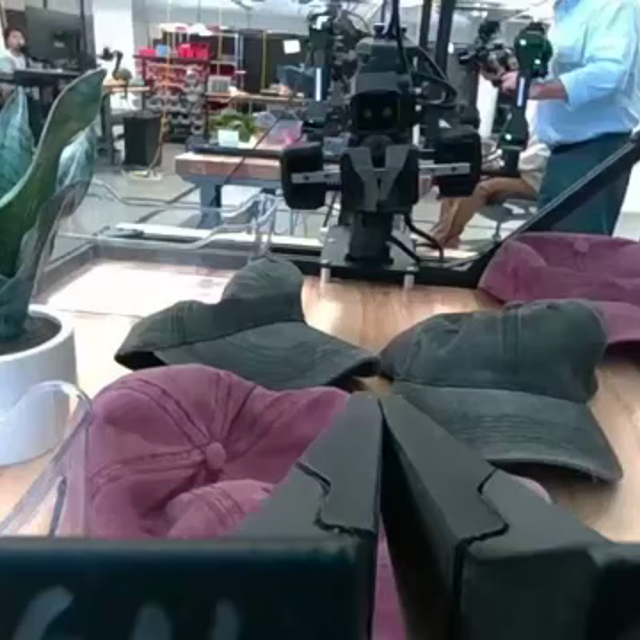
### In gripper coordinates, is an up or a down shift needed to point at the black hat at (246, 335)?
Move down.

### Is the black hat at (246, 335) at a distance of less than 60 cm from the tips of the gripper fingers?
Yes.

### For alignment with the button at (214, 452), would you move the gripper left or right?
From what I can see, left.

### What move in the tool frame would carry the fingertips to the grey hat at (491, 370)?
Go 11.3 cm right, 13.4 cm down and 32.0 cm forward.

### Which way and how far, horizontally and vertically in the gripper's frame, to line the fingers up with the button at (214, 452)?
To line the gripper up with the button at (214, 452) in its own frame, it should move 8.3 cm left and 13.3 cm down.

